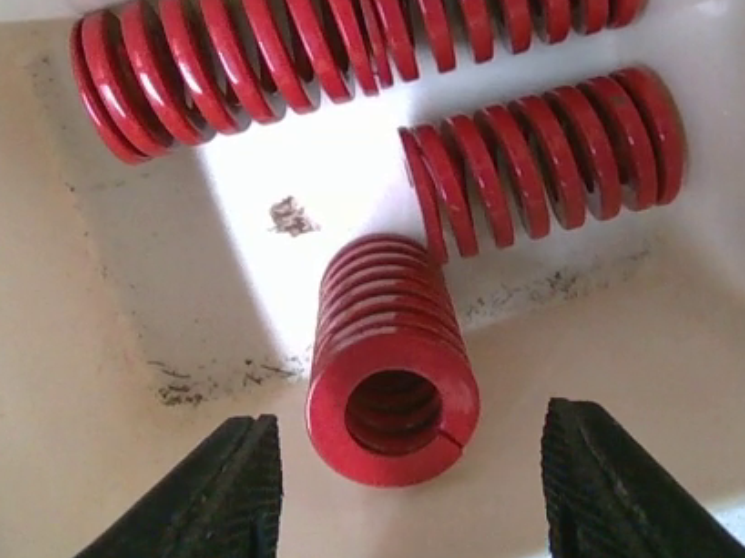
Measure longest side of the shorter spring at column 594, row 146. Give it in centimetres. 5.4
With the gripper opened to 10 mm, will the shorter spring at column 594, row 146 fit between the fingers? No.
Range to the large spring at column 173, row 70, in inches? 5.1
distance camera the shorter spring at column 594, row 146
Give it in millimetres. 135
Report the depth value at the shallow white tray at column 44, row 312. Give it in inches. 5.3
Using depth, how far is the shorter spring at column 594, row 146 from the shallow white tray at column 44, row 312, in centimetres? 11.0
